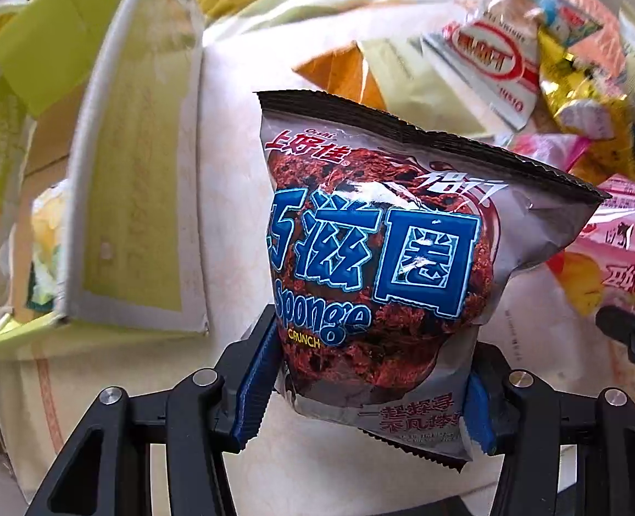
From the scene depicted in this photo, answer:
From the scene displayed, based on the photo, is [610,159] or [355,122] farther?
[610,159]

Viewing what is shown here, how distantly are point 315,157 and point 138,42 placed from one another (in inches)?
5.86

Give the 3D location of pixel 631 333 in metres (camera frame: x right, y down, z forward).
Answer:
(0.133, 0.037, 0.096)

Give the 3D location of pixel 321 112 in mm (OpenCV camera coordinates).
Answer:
(0, -44, 96)

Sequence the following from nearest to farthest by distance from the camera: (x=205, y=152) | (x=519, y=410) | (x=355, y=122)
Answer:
1. (x=519, y=410)
2. (x=355, y=122)
3. (x=205, y=152)

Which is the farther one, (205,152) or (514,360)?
(205,152)

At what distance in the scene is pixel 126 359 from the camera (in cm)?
21.5

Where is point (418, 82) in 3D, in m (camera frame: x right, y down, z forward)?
(0.061, -0.110, 0.185)

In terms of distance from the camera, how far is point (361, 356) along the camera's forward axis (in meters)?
0.083

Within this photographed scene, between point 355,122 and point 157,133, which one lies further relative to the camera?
point 157,133

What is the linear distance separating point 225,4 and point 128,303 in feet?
2.162

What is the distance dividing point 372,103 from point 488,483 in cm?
25.4

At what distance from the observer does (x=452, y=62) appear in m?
0.247

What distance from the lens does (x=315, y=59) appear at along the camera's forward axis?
217 millimetres

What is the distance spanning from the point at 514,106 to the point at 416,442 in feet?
0.853

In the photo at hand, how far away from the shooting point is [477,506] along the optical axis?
6.24 inches

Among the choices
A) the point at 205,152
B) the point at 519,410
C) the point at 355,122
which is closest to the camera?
the point at 519,410

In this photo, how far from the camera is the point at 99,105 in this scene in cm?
11.2

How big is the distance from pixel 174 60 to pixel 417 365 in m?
0.248

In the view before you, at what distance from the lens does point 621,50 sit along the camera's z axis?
0.142 meters

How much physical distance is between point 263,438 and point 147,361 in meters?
0.096

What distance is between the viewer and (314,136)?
0.095 metres

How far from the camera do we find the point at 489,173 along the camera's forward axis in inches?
3.07
